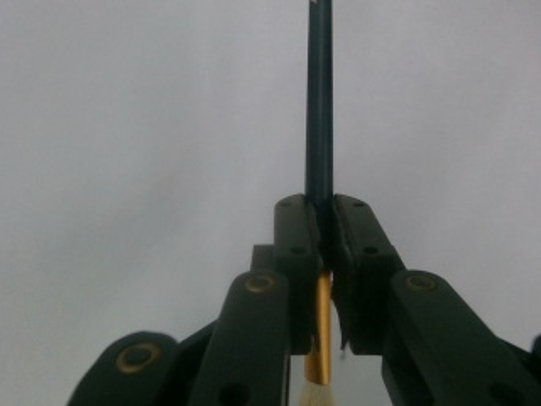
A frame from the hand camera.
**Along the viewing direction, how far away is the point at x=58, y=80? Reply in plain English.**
I'd estimate 15.7 centimetres.

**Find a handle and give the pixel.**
x=318, y=102

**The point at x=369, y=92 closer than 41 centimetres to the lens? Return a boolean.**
True

